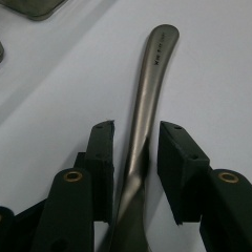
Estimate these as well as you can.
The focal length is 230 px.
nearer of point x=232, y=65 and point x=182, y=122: Point x=182, y=122
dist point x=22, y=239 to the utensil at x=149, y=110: 2.9 inches
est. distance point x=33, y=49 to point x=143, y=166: 4.1 inches
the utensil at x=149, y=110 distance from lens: 4.2 inches
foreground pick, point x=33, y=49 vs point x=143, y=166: Point x=143, y=166
